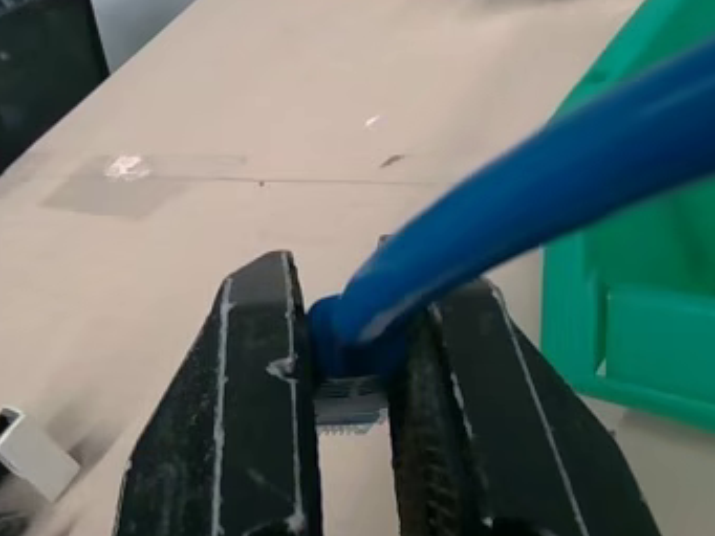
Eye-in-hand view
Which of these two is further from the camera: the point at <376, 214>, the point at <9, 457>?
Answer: The point at <376, 214>.
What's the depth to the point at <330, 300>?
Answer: 3.1 inches.
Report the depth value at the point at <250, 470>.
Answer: 2.5 inches.
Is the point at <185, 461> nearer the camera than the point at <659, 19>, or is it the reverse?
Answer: The point at <185, 461>.
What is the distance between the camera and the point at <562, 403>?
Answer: 2.8 inches.
